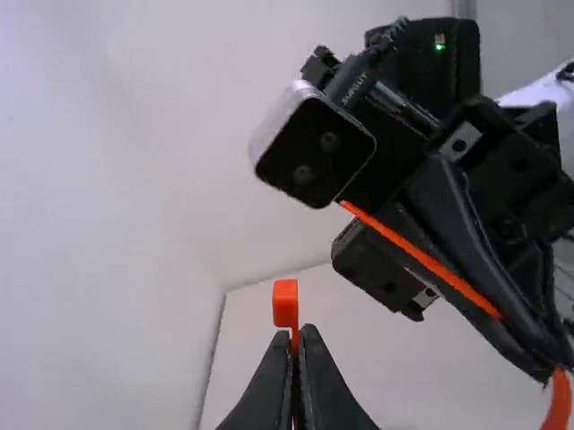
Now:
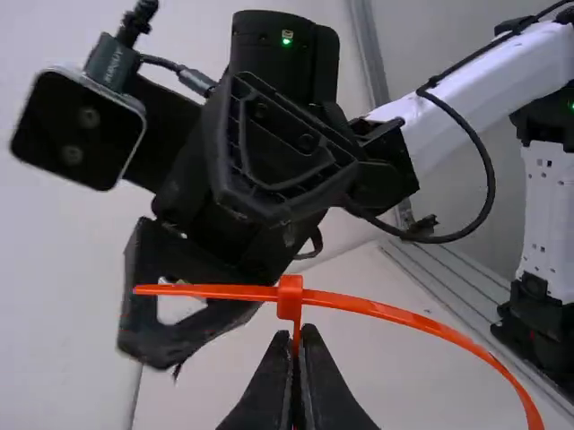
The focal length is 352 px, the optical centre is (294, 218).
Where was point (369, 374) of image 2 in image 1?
[429, 349]
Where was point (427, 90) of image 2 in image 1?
moved
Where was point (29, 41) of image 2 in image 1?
[162, 25]
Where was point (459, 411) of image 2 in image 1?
[518, 396]
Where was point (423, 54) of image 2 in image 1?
[528, 40]
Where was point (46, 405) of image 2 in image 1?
[156, 324]
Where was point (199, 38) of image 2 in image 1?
[302, 21]
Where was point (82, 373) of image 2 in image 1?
[179, 307]
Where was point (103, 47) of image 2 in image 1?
moved
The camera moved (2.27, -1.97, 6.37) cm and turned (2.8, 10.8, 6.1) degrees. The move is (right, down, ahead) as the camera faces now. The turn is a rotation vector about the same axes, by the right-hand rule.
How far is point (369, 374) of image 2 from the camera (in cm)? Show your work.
Same point in image 1: (429, 349)
Lens distortion: small
Without the rotation = (429, 349) rotated by (-2.8, -10.8, -6.1) degrees = (372, 350)
Shift in y = 350 − 374 = -24 px
Pixels from centre = 350 − 218 = 132 px
Depth = (focal length × move down − pixels from centre × move ahead) ÷ shift = (352 × (-1.97) − 132 × 6.37) ÷ (-24) = (-693.44 − 840.84) ÷ (-24) = -1534.28 ÷ (-24) = 63.9 cm
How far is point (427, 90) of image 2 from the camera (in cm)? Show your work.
Same point in image 1: it moved, so can't triangulate
Depth ≈ 28.8 cm
